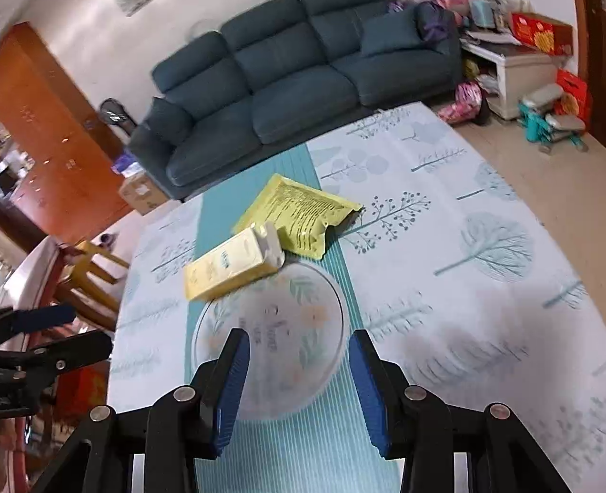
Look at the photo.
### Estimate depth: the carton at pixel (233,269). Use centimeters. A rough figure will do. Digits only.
34

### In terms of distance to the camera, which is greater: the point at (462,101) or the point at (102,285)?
point at (102,285)

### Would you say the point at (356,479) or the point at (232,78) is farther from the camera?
point at (232,78)

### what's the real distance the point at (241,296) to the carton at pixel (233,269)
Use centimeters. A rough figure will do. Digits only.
4

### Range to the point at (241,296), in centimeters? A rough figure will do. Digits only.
36

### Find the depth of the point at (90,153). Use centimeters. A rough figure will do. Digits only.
182

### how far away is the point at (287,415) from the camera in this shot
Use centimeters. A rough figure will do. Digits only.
25

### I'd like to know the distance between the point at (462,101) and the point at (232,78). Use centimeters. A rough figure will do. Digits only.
142

